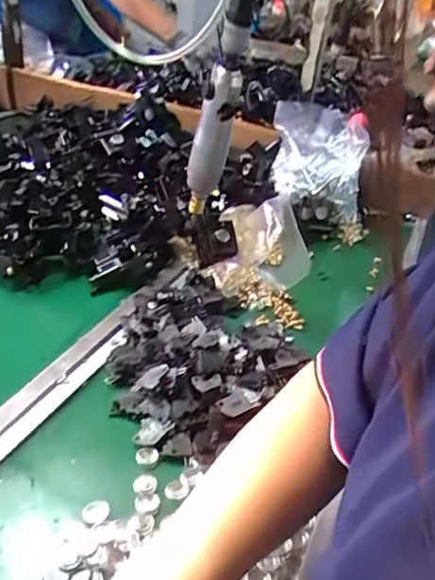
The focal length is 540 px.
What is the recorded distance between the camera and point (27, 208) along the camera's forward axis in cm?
76.3

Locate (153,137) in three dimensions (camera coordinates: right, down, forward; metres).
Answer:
(-0.102, -0.243, 0.857)

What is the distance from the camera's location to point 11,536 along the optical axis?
380 millimetres

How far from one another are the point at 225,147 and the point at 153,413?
0.324 metres

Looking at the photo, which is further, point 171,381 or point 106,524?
point 171,381

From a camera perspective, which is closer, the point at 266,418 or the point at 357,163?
the point at 266,418

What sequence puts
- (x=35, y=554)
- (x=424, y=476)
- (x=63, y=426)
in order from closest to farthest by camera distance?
(x=424, y=476)
(x=35, y=554)
(x=63, y=426)

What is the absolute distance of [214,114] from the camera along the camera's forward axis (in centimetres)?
59.2

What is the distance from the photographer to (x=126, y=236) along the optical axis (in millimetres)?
697

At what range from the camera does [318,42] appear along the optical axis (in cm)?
91.2

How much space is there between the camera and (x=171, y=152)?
34.16 inches

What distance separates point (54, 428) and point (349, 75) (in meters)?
1.590

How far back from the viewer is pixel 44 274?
2.193 ft

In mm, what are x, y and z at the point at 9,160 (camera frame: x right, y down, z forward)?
(-328, -204, 850)

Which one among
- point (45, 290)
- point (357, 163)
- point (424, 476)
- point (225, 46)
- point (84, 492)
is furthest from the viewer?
point (357, 163)

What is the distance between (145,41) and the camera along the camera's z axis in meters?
1.697

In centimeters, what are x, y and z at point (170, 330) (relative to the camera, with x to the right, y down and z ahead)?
(-5.1, 4.4, 58.1)

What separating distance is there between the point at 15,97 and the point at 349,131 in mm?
781

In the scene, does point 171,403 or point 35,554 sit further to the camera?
point 171,403

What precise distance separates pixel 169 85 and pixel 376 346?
3.233ft

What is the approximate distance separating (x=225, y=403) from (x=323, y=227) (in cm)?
46.3

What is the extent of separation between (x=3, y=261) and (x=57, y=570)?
15.15 inches

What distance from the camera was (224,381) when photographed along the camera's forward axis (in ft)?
1.736
